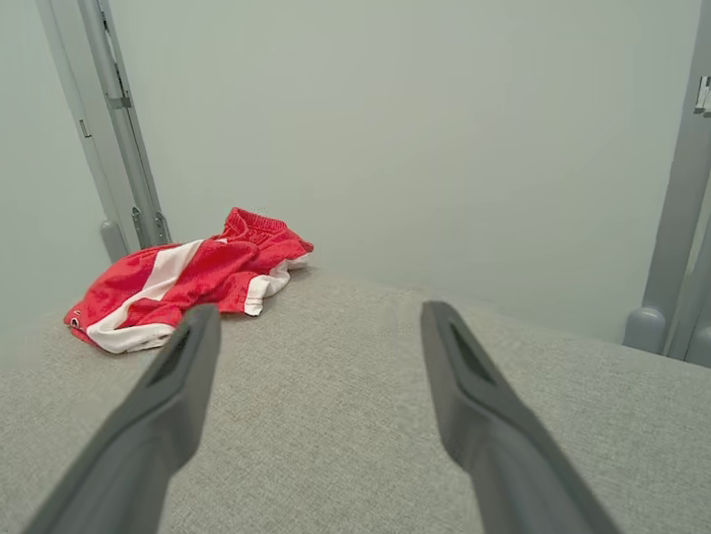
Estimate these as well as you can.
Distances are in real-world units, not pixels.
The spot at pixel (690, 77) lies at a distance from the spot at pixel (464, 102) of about 23cm.
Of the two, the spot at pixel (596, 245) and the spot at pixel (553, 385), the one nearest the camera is the spot at pixel (553, 385).
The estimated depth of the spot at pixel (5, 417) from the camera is 33cm.
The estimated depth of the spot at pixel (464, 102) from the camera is 66cm.
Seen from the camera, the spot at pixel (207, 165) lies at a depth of 98cm.
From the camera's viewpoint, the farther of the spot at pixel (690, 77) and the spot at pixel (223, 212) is the spot at pixel (223, 212).
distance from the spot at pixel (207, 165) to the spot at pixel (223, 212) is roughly 10cm
